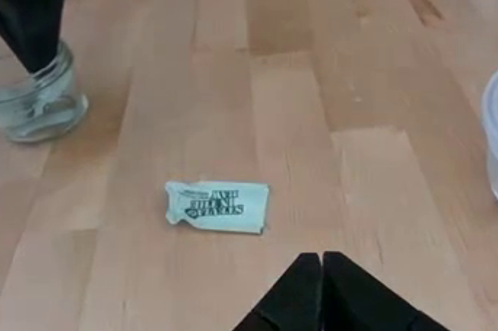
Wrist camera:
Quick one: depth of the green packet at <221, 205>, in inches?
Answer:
About 10.5 inches.
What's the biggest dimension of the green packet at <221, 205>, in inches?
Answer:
About 2.1 inches.
